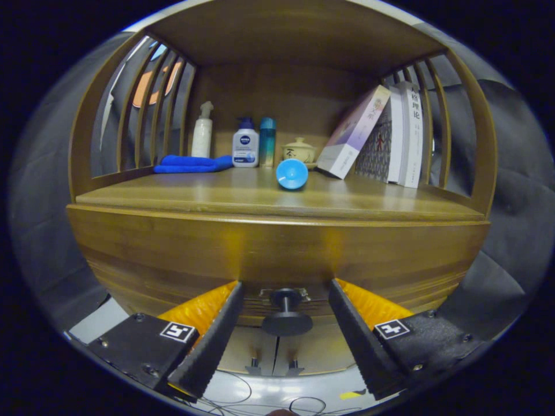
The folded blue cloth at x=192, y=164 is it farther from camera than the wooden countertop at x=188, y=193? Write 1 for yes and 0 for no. 1
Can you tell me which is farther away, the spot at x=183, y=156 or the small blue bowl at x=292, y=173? the spot at x=183, y=156
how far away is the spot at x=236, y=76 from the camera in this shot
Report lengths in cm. roughly 36.6cm
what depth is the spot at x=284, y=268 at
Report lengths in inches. roughly 5.1in
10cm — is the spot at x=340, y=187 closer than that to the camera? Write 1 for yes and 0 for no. 0
